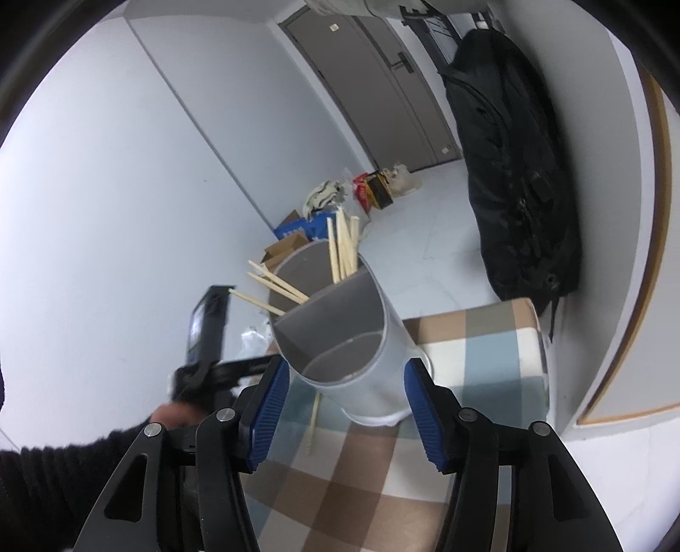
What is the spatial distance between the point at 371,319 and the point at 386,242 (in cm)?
129.5

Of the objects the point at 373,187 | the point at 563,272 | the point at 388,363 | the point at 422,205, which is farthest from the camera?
the point at 373,187

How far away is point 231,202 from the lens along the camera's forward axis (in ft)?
3.963

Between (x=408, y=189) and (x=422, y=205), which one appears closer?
(x=422, y=205)

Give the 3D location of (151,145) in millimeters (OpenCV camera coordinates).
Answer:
(-929, -707, 818)

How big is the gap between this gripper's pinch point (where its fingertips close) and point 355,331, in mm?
129

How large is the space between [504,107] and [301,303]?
30.2cm

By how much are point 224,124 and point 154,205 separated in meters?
0.673

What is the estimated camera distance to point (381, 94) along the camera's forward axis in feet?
5.852

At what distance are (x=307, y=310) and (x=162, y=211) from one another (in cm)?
109.3

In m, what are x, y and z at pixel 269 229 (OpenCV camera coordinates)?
(-0.441, -0.367, 1.405)

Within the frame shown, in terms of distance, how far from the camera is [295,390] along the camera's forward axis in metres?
0.372

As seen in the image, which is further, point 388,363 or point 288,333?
point 288,333

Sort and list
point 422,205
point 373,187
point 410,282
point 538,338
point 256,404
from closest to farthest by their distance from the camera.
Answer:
point 256,404 < point 538,338 < point 410,282 < point 422,205 < point 373,187

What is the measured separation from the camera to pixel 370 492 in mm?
205

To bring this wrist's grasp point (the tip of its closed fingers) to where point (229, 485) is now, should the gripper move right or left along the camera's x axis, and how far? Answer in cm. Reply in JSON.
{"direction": "left", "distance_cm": 3.1}

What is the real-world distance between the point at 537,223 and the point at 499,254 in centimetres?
9.4

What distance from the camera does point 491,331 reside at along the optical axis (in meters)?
0.276

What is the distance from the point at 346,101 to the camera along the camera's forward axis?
6.351ft

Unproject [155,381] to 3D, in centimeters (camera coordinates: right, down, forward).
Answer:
(-78.8, 36.0, 81.6)

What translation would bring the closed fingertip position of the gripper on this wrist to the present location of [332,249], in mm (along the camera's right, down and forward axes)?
(-15, -79, 114)

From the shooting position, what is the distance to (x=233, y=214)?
1.212 m

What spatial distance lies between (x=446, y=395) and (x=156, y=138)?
1453mm

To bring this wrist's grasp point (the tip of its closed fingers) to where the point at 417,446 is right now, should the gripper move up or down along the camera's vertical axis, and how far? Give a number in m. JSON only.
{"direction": "down", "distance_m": 0.116}

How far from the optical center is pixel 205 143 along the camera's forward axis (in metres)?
1.063

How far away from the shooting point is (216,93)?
1086 mm
